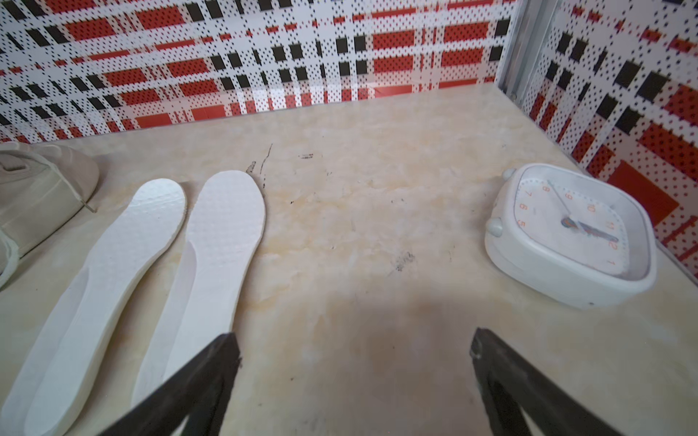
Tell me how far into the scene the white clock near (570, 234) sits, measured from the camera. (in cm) 16 centimeters.
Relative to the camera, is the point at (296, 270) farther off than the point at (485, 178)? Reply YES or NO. NO.
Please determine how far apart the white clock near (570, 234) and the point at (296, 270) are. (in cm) 21 centimeters.
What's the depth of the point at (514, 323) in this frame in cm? 17 centimeters.
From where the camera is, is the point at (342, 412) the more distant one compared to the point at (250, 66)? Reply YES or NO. NO.
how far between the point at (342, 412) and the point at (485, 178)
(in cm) 24 centimeters.
